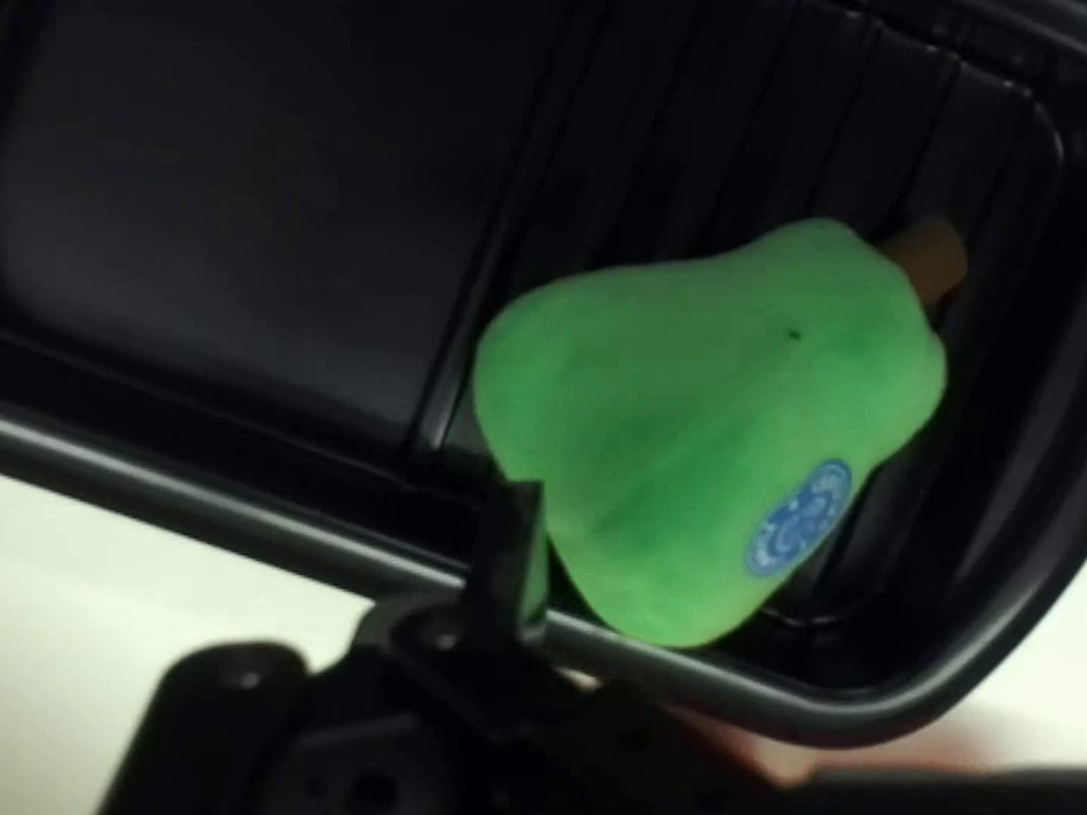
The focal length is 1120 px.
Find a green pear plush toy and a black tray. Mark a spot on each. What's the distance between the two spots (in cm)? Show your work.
Green pear plush toy: at (704, 389), depth ~ 18.0 cm
Black tray: at (222, 90), depth ~ 22.2 cm
Difference across the image ~ 10.9 cm
Depth difference = 22.2 - 18.0 = 4.2 cm
Straight-line distance = sqrt(difference across the image**2 + depth difference**2) = sqrt(10.9**2 + 4.2**2) = 11.7 cm
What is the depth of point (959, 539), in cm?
22.9
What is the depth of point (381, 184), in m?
0.227
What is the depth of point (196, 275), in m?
0.228
